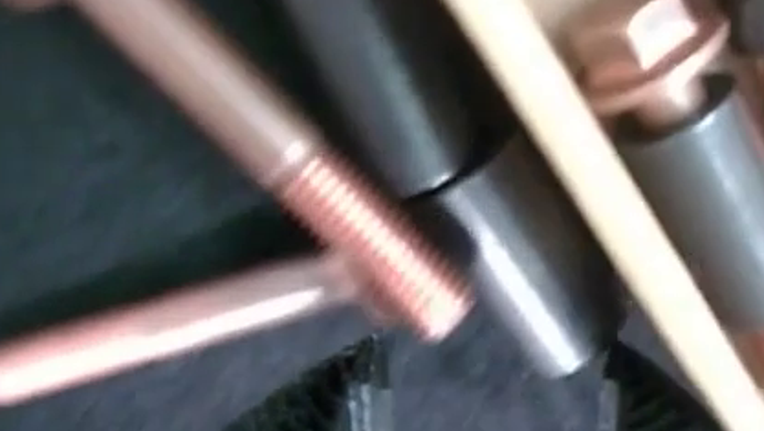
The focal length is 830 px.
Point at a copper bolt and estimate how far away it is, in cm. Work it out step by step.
Location: (65, 356)
Edges: (156, 299), (173, 357)
Size in the image = √((173 - 156)² + (357 - 299)²) = 60 px
Real size ≈ 1.0 cm
Depth = focal length × real size / size in the image = 830 × 1.0 / 60 = 13.8 cm
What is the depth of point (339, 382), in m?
0.120
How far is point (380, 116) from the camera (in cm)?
11.8
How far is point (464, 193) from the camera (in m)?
0.123
